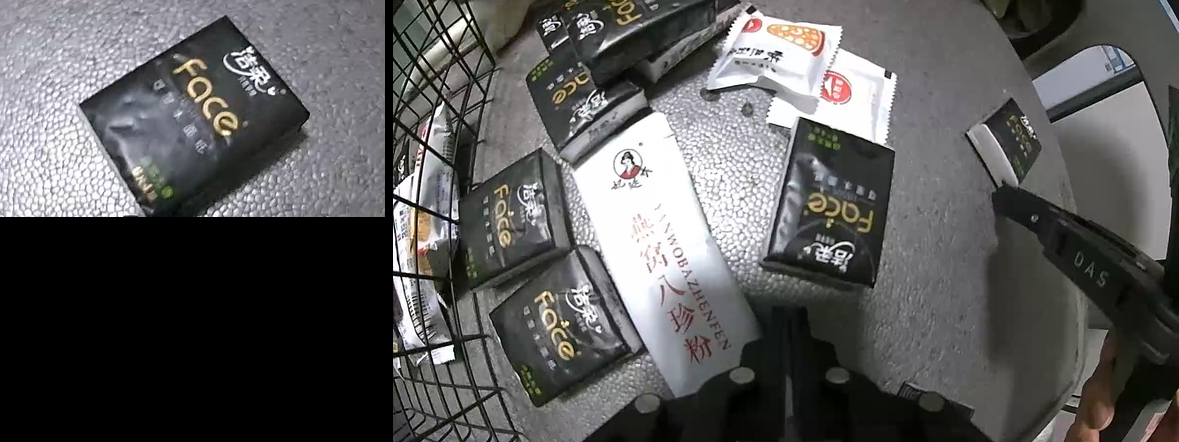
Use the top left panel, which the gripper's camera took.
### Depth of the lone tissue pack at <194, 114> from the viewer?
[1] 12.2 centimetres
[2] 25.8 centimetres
[1] 12.2 centimetres

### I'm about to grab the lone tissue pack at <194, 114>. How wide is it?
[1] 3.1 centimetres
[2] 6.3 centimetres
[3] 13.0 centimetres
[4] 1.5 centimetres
[2] 6.3 centimetres

